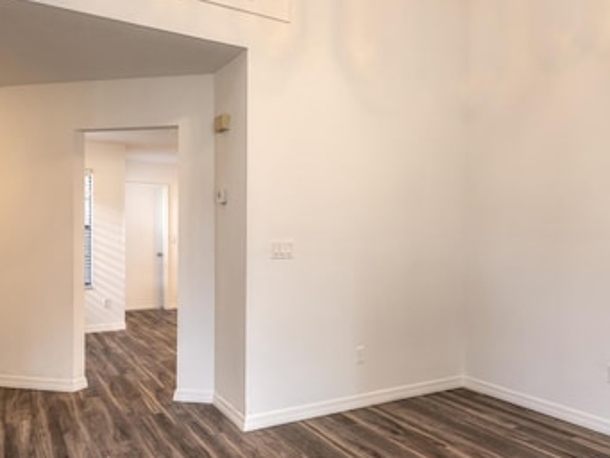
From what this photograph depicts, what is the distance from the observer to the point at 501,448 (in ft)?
9.75

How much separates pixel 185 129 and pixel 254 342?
5.57 feet

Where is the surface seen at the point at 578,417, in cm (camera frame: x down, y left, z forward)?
(123, -179, 324)

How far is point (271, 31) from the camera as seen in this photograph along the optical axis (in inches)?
135

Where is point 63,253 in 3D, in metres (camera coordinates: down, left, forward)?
(0.19, 1.89, 4.35)

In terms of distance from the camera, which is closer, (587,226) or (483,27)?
(587,226)

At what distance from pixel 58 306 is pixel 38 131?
4.59 ft

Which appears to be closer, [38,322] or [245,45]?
[245,45]

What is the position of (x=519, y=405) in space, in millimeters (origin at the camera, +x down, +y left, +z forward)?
(1275, -1560, 3645)

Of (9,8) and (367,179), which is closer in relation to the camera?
(9,8)

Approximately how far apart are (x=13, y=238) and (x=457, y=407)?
12.2 ft

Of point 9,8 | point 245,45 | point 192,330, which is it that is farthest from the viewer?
point 192,330

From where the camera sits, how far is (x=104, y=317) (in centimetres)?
679

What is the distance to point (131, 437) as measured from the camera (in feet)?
10.9

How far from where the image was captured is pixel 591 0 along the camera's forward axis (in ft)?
10.4

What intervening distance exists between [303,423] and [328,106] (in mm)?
2136

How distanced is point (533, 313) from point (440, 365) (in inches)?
35.2

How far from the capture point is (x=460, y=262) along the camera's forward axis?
4.10 metres

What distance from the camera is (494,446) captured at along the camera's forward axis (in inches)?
118

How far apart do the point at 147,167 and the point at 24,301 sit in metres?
4.17

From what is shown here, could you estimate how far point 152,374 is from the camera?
15.5ft

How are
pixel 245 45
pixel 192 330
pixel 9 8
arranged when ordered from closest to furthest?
pixel 9 8
pixel 245 45
pixel 192 330

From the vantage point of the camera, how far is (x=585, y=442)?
2.99 m
